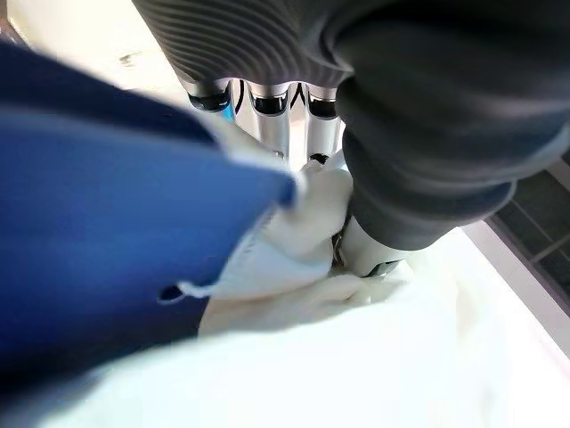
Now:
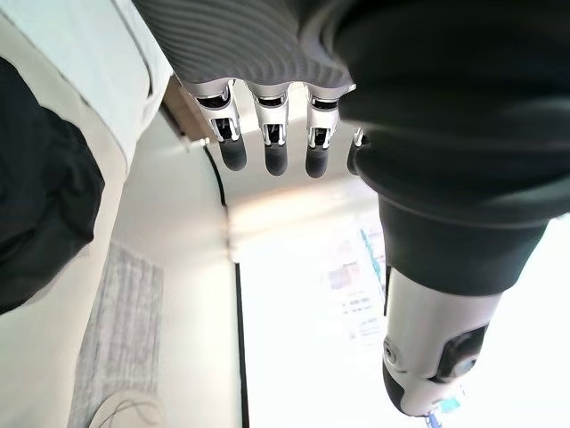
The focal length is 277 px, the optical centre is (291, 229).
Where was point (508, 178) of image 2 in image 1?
on the gripper
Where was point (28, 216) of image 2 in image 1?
out of view
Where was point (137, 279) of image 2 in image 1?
out of view
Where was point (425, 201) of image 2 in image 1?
on the gripper
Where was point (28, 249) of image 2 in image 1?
out of view
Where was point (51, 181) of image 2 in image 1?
out of view
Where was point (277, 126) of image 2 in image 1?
moved
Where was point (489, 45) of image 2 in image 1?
on the gripper
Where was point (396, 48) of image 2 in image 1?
on the gripper
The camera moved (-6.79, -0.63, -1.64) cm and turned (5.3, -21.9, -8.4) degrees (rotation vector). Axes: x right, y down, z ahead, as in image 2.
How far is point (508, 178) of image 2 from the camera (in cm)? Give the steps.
Match in image 1: it moves with the camera, so can't triangulate
Depth by eye ≈ 4.2 cm
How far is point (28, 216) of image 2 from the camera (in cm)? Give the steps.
Match in image 1: out of view, so can't triangulate
Depth by eye ≈ 31.6 cm
